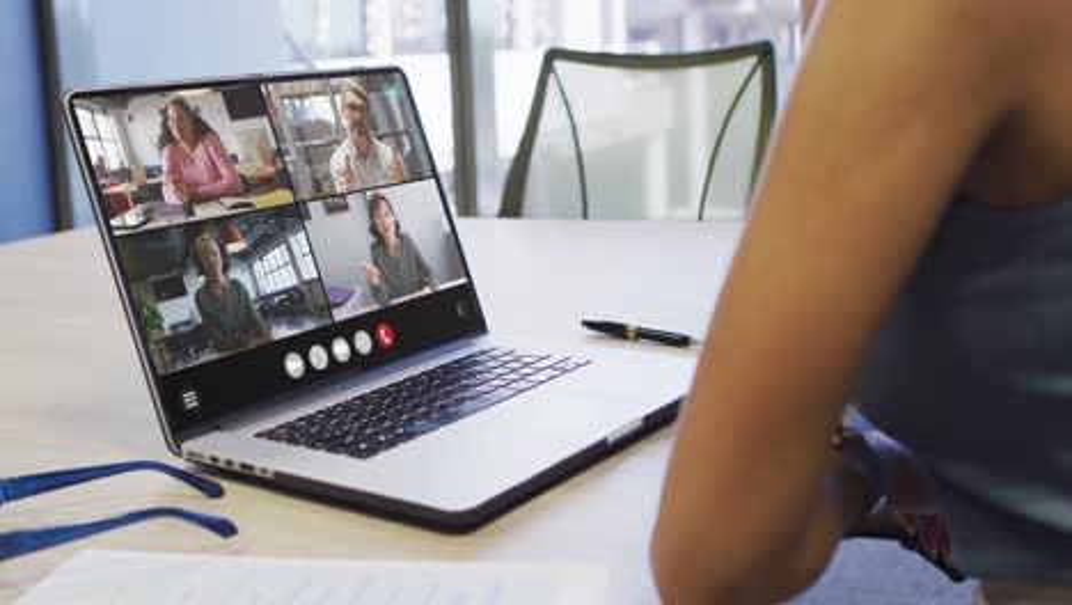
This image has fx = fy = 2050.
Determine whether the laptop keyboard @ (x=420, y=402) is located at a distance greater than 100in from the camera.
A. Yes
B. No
B.
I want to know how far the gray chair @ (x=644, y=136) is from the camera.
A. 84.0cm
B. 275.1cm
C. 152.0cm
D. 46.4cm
B.
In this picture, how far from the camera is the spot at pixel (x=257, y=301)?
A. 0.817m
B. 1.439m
B.
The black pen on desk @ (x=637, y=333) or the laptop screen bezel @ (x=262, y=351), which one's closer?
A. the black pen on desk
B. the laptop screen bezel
B.
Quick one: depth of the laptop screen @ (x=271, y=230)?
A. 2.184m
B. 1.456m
B.
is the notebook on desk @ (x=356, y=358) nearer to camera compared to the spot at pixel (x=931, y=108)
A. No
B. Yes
A.
